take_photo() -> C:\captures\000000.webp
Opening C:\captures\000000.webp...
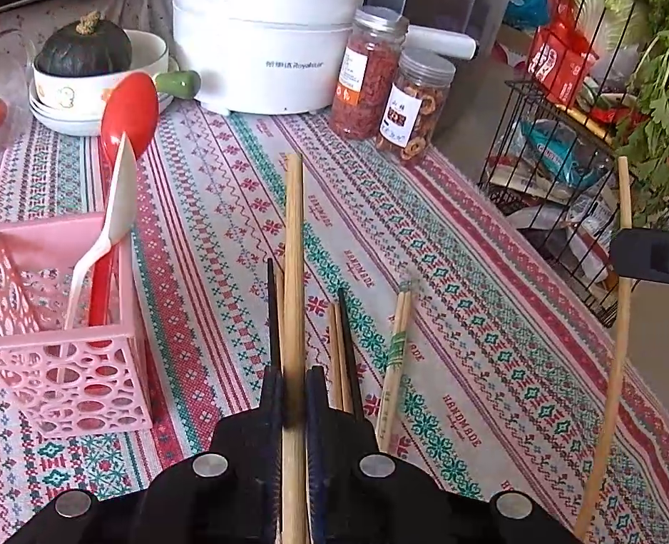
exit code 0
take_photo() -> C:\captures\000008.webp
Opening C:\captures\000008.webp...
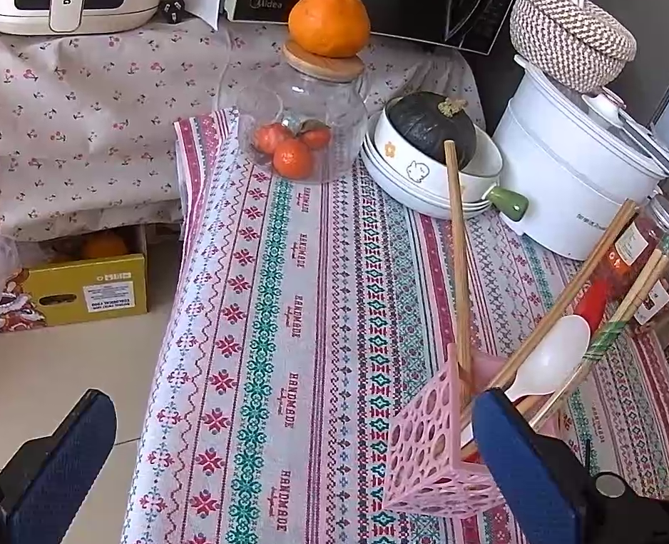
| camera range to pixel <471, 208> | 18.0 inches |
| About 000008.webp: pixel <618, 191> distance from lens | 16.5 inches |
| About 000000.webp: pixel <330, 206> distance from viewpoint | 15.5 inches |
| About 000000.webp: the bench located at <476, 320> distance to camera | 13.0 inches |
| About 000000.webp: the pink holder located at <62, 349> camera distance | 5.9 inches |
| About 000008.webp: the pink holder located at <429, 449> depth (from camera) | 8.8 inches |
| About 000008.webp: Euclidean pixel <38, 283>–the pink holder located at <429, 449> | 20.9 inches |
